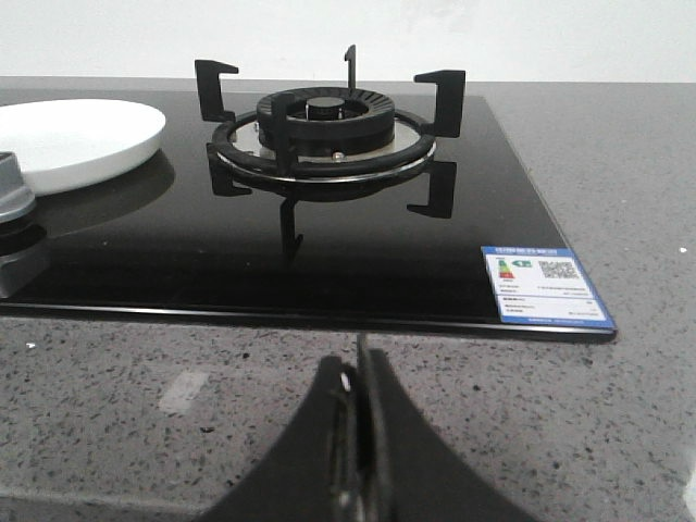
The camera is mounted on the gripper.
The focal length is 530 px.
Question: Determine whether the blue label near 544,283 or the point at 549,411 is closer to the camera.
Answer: the point at 549,411

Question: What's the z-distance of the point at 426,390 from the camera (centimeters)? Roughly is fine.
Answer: about 20 cm

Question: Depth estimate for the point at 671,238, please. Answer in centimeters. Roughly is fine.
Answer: about 31 cm

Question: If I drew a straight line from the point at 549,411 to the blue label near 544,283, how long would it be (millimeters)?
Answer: about 76 mm

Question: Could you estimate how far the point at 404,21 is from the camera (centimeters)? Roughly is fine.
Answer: about 64 cm

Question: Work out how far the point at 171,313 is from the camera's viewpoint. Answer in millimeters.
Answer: about 239 mm

